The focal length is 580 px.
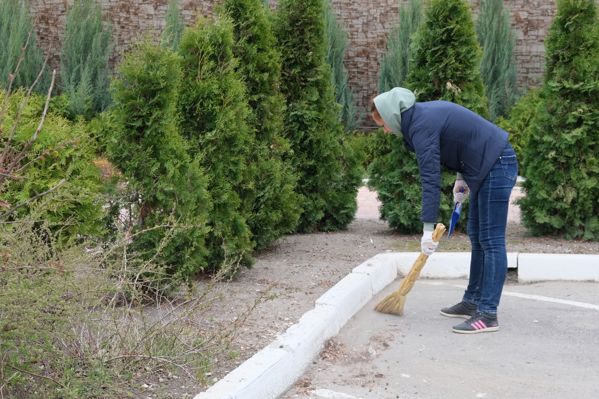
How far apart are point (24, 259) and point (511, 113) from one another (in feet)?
39.8

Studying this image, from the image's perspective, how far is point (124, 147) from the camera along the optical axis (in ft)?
13.2

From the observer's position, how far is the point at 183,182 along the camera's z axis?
4.16 meters

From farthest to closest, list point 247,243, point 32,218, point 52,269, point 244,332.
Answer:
point 247,243 > point 244,332 > point 32,218 > point 52,269

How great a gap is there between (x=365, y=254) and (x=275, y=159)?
1.38 metres

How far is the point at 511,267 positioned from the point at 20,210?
14.4ft

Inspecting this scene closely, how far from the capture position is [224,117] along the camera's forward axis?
15.7 feet

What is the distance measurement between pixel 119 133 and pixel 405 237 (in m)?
4.08

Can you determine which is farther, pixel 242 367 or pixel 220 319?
pixel 220 319

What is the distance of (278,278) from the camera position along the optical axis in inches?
203

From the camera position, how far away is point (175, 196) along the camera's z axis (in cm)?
415

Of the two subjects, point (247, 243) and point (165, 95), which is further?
point (247, 243)

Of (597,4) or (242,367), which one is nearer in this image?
(242,367)

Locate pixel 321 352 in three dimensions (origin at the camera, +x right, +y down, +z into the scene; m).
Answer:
(0.14, 0.99, 3.73)

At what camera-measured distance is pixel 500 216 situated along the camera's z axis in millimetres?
4129

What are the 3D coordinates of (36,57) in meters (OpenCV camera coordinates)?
(-6.04, -3.26, 13.28)

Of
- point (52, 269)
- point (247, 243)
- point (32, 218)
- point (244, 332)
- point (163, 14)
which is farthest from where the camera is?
point (163, 14)

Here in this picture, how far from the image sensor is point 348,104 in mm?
14109

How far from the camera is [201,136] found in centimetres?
479

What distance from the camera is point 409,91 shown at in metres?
4.22

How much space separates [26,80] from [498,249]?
39.6 ft

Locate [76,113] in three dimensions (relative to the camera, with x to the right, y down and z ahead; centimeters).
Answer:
(-500, -192, 1297)

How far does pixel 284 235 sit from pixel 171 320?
4084mm
